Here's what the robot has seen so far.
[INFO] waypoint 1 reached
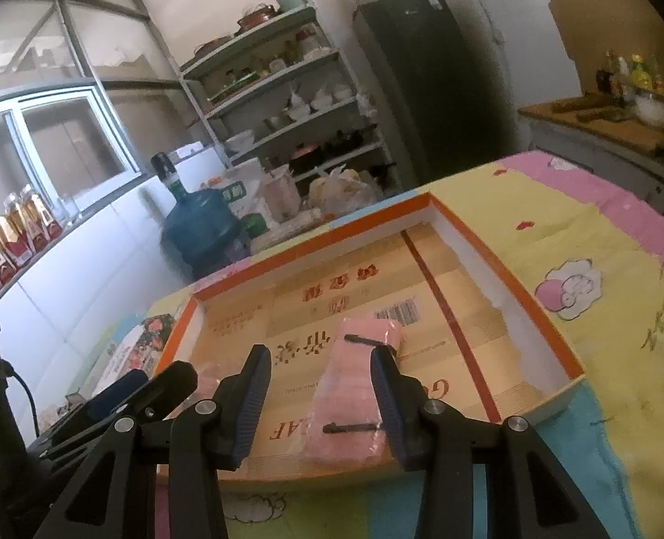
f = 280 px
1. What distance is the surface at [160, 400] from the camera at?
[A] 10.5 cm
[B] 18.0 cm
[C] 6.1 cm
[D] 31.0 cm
[A] 10.5 cm
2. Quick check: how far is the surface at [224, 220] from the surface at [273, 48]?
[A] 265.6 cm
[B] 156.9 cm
[B] 156.9 cm
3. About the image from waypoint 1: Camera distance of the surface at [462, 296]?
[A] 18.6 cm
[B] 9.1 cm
[A] 18.6 cm
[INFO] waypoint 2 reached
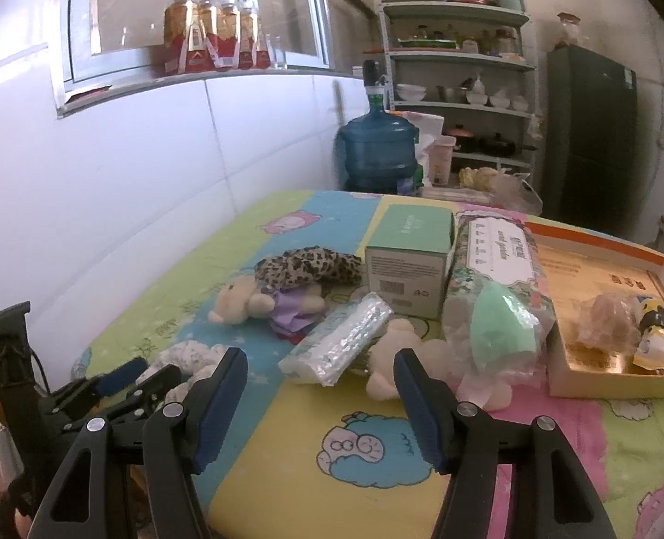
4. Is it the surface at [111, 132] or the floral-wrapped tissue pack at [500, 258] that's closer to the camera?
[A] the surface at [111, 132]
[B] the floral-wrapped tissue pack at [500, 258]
[B] the floral-wrapped tissue pack at [500, 258]
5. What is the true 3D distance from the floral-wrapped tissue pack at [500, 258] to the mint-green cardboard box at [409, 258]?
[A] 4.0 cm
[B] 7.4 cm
[B] 7.4 cm
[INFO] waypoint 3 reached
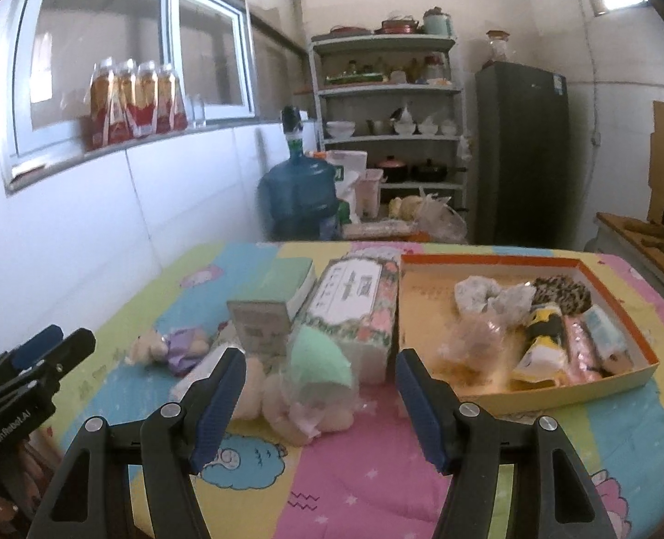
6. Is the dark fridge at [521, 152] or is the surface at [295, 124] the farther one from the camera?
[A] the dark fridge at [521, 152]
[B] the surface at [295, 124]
[A] the dark fridge at [521, 152]
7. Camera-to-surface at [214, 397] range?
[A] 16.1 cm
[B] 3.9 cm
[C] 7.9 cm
[C] 7.9 cm
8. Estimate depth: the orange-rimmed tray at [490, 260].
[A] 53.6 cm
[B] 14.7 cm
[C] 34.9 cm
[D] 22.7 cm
[C] 34.9 cm
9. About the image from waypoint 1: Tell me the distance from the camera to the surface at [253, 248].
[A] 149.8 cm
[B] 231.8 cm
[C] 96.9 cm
[C] 96.9 cm
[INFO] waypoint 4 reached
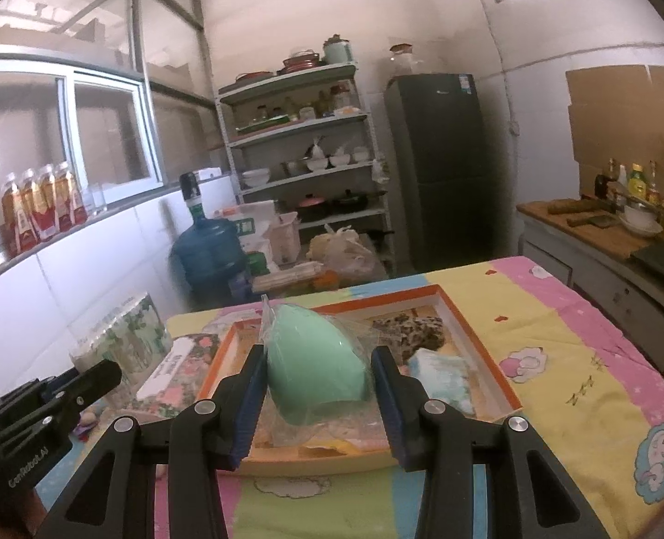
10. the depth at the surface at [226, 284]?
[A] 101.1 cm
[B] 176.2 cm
[A] 101.1 cm
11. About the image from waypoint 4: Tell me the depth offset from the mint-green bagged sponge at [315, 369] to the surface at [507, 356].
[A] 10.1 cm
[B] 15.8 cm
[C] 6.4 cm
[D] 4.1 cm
[B] 15.8 cm
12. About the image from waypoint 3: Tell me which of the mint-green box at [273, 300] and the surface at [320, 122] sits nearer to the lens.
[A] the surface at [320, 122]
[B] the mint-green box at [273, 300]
[B] the mint-green box at [273, 300]
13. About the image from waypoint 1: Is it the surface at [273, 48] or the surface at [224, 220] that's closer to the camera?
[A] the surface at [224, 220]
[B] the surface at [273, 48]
[A] the surface at [224, 220]
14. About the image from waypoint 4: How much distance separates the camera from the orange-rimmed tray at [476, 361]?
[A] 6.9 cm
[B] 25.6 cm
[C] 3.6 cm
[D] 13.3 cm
[B] 25.6 cm
